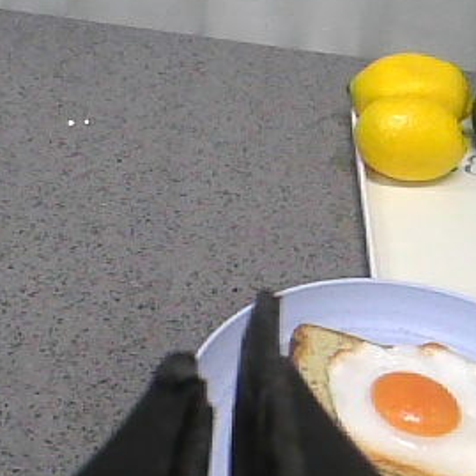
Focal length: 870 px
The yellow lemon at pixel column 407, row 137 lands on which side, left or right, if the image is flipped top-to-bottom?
right
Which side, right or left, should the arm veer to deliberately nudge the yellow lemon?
right
